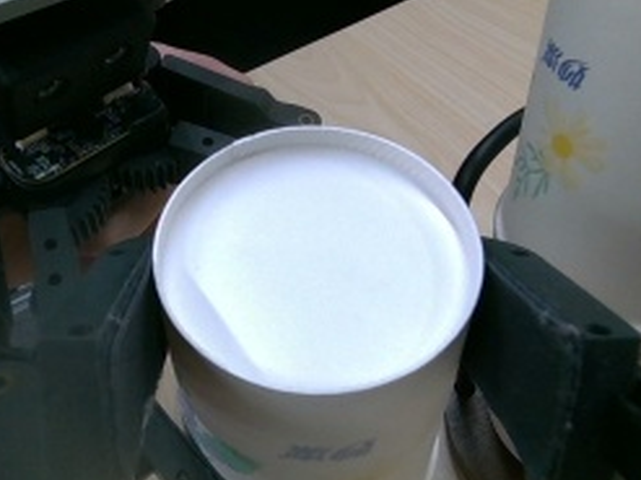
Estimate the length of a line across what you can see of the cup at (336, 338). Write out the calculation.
Actual size ~ 4.1 cm
Edge pixels: (169, 338), (463, 338)
Size in the image = 463 - 169 = 294 px
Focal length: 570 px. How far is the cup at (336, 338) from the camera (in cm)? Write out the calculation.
Distance from the camera = focal length * actual size / size in the image = 570 * 4.1 / 294 = 7.9 cm
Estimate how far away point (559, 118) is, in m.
0.12
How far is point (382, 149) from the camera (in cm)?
9.4
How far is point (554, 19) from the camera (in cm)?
11.5
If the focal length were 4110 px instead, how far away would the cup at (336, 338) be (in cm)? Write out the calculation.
Distance from the camera = focal length * actual size / size in the image = 4110 * 4.1 / 294 = 57.3 cm
